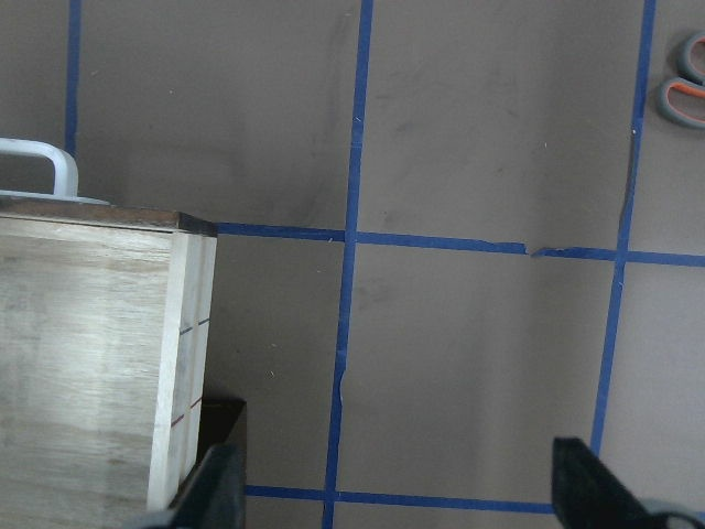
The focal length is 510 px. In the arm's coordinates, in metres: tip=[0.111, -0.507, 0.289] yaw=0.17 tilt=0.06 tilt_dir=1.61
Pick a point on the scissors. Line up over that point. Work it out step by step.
Scissors: at (686, 54)
Spot straight below the gripper: (368, 318)
Error right in the image ≈ 0.267 m
Error up in the image ≈ 0.215 m
Image right, in the arm's axes = (cos(yaw), sin(yaw)) = (cos(0.17), sin(0.17)) = (0.986, 0.169)
Image up, in the arm's axes = (-sin(yaw), cos(yaw)) = (-0.169, 0.986)
Move = error right · image right + error up · image up = 0.267 · (0.986, 0.169) + 0.215 · (-0.169, 0.986) = (0.227, 0.257) m
New position = tip + move = (0.111, -0.507) + (0.227, 0.257) = (0.338, -0.250) m
Distance to move = √(0.227² + 0.257²) = 0.343 m
Lined up already (within 0.02 m)? 0.343 ≥ 0.02, so no
